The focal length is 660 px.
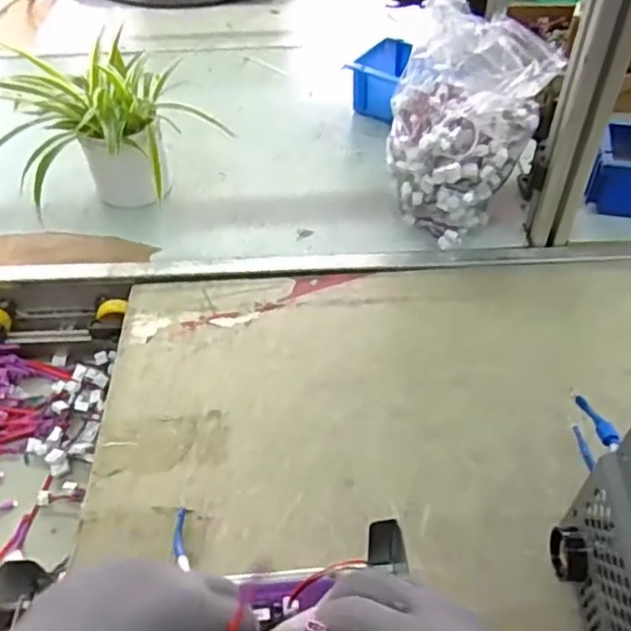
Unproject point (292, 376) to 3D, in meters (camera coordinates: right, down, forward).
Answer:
(-0.023, 0.059, 0.637)

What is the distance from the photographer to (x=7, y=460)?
0.67 meters

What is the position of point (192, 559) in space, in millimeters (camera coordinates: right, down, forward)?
(-97, 192, 515)

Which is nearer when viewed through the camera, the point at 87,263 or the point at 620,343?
the point at 620,343

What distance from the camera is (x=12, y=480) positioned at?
2.147 feet

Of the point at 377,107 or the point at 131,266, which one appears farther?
the point at 377,107

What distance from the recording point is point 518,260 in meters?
0.72

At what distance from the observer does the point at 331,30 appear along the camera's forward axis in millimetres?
1101

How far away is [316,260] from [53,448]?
1.102 ft

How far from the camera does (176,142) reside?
88.9 centimetres

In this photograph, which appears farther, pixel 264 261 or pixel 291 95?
pixel 291 95

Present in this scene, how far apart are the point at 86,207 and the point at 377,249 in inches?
14.06

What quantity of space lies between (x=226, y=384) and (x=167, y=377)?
0.06 metres

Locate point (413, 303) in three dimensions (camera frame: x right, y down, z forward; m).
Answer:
(0.102, -0.012, 0.686)

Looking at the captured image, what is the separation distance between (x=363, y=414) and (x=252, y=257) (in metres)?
0.24

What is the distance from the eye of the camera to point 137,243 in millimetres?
769

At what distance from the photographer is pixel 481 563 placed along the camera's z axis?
0.51m

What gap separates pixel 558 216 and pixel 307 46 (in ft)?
1.83

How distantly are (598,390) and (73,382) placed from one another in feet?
1.76

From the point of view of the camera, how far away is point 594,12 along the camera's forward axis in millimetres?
557

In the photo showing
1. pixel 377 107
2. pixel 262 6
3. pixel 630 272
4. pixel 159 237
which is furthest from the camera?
pixel 262 6

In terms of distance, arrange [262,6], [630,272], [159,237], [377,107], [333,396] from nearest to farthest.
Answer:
[333,396], [630,272], [159,237], [377,107], [262,6]

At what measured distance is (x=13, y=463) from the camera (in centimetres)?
66.4
